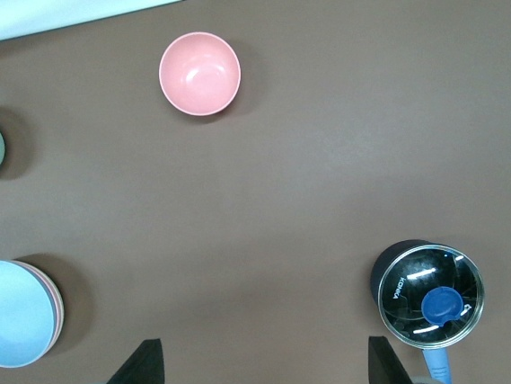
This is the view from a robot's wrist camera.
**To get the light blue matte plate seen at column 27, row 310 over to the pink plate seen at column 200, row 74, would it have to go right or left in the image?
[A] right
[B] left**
A

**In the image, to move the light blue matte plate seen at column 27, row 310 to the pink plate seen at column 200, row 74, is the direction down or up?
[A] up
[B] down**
A

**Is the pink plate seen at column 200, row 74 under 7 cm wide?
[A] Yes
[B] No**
B

